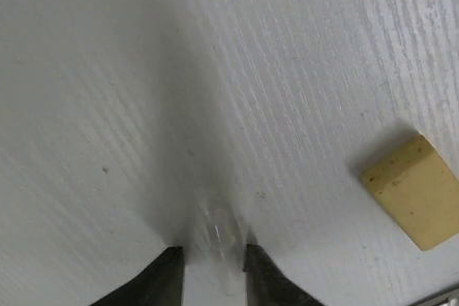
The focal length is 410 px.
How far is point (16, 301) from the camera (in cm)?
16.3
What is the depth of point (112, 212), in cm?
13.7
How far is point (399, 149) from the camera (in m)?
0.12
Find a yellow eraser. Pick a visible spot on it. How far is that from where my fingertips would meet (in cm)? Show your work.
Where the fingertips would meet: at (213, 250), depth ≈ 14.9 cm
Yellow eraser: at (414, 184), depth ≈ 11.7 cm
Ahead = object depth - fingertip depth = 11.7 - 14.9 = -3.2 cm
Right of the fingertips ≈ 6.0 cm
Down from the fingertips ≈ -2.3 cm
Total distance = √(ahead² + right² + down²) = √((-3.2)² + 6.0² + (-2.3)²) = 7.2 cm
